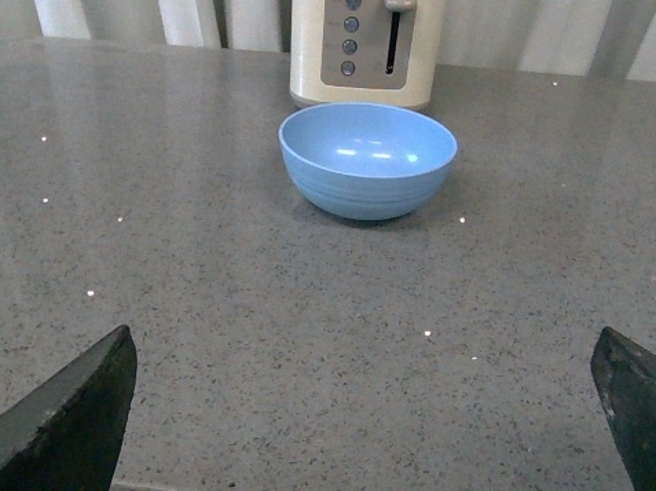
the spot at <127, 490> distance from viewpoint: 0.231 metres
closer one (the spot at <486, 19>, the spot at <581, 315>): The spot at <581, 315>
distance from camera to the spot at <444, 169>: 0.381 metres
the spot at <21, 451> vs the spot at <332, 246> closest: The spot at <21, 451>
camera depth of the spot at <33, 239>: 0.374 metres
